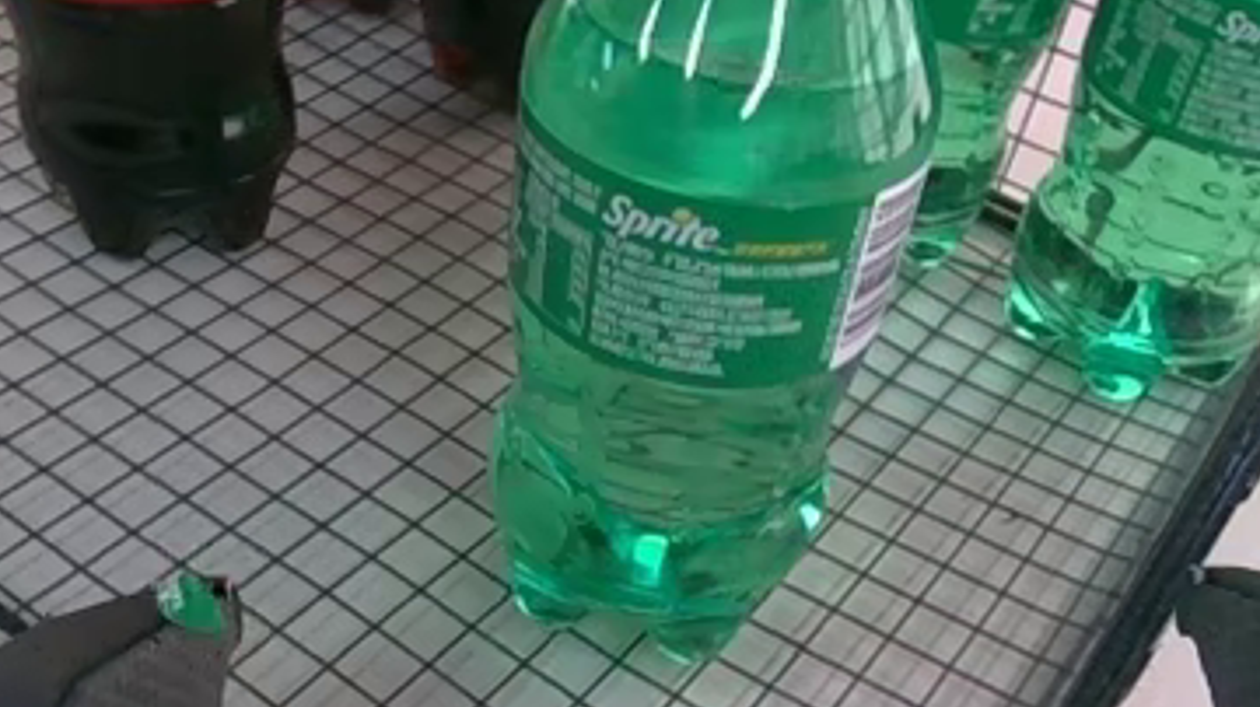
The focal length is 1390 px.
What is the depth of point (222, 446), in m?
0.302
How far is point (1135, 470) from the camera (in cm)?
32.9
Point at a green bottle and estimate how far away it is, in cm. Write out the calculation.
Pixel: (712, 190)
Endpoints: (514, 157), (919, 189)
Apparent span = √((919 - 514)² + (189 - 157)²) = 406 px
Physical span ≈ 6.0 cm
Depth = focal length · physical span / apparent span = 1390 · 6.0 / 406 = 20.5 cm
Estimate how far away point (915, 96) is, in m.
0.200
